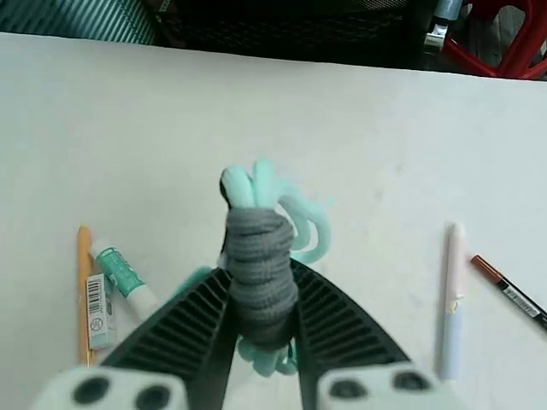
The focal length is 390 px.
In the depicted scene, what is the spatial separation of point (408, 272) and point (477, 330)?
0.066 meters

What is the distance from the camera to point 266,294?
0.106m

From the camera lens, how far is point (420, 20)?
0.595 meters

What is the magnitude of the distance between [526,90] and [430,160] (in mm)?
128

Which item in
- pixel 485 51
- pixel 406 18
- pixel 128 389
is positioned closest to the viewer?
pixel 128 389

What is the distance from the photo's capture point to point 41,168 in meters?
0.391

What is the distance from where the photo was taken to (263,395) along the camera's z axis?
0.984ft

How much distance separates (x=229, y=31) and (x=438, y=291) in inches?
19.30

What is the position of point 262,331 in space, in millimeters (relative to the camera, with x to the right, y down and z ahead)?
(-2, 37, 107)

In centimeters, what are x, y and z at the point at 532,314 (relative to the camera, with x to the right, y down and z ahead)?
(20.9, 9.2, 30.7)

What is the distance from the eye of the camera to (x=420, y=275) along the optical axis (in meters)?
0.325

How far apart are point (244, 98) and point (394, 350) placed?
0.349m

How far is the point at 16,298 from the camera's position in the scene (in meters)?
0.341

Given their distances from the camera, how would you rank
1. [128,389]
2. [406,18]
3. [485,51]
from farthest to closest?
[485,51] > [406,18] > [128,389]

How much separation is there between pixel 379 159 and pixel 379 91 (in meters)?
0.076

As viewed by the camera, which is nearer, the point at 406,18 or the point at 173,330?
the point at 173,330

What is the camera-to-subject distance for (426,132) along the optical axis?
14.73 inches

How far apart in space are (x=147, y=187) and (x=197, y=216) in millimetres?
59

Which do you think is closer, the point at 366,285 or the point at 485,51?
the point at 366,285

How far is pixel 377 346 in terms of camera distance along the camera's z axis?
0.089 meters

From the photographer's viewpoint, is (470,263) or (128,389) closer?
(128,389)

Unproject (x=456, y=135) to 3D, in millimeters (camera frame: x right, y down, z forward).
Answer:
(179, -60, 371)

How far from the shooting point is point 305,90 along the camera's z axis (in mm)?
401
